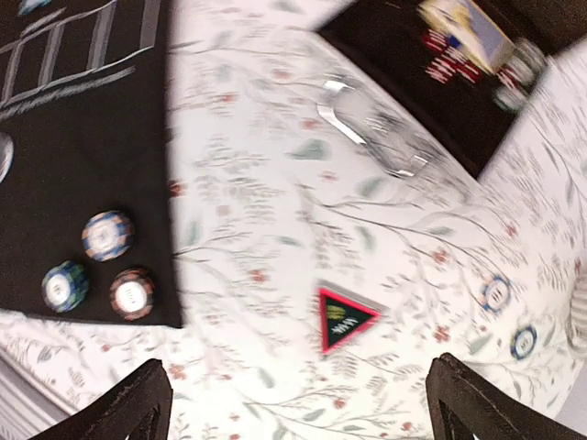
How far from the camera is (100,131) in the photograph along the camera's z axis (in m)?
0.254

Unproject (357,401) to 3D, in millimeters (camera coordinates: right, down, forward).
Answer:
(58, 170, 253)

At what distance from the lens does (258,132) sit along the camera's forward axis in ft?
0.857

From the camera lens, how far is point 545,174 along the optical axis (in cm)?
26.7

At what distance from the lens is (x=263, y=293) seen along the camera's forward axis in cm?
25.6

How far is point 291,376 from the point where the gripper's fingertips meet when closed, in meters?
0.182

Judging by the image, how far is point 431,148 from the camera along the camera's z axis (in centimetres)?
23.9

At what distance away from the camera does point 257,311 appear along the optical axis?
25.5 cm

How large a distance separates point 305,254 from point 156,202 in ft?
0.444

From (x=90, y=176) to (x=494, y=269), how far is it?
40.1cm

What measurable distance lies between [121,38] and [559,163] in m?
0.502

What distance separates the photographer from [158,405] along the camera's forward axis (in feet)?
0.270

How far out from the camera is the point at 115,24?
0.838 feet

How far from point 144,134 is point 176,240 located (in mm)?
100

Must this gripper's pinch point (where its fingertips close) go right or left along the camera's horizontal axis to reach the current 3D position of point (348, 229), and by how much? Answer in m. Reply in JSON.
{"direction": "right", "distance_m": 0.043}

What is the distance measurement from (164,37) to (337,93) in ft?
0.571

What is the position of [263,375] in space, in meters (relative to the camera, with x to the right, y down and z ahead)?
(-0.028, 0.139, 0.253)

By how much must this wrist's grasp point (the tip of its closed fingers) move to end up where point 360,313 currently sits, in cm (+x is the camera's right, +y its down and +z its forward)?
(5.5, 2.8, 16.0)

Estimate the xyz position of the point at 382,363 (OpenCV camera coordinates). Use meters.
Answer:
(0.080, 0.132, 0.255)

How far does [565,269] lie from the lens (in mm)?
263

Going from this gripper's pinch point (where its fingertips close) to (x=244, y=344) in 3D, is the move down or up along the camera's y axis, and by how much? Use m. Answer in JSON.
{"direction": "down", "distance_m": 0.057}

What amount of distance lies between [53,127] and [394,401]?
1.460 feet
